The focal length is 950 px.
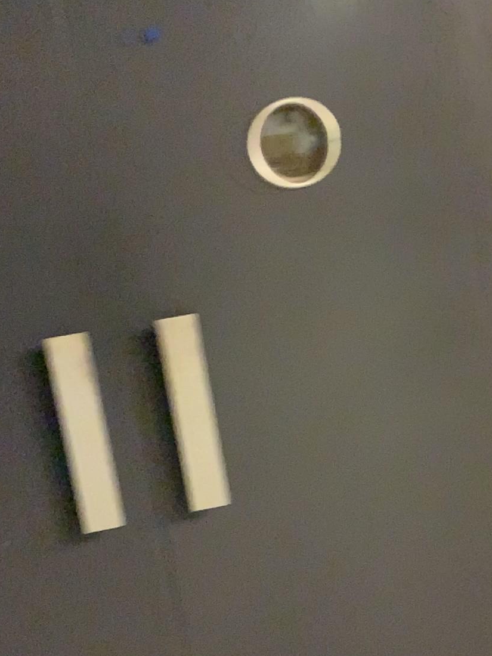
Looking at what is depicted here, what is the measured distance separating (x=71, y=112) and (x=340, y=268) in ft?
2.19

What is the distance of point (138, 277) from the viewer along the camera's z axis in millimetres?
2113

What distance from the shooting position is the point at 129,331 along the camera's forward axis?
213 cm

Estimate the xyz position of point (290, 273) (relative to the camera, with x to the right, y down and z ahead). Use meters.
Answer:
(0.10, -0.12, 2.14)

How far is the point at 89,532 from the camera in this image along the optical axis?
2196mm

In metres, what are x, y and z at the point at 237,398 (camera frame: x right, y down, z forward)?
(-0.02, 0.16, 2.18)

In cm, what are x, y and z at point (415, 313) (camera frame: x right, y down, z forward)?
(39, -3, 217)

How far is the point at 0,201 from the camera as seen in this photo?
2057 mm

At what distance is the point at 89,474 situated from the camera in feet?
7.07

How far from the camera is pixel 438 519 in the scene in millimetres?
2263

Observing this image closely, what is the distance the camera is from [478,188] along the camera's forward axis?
7.01 ft

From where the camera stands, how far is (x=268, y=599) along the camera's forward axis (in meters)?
2.27

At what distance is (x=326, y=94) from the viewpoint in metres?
2.08

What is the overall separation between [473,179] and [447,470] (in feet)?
2.26
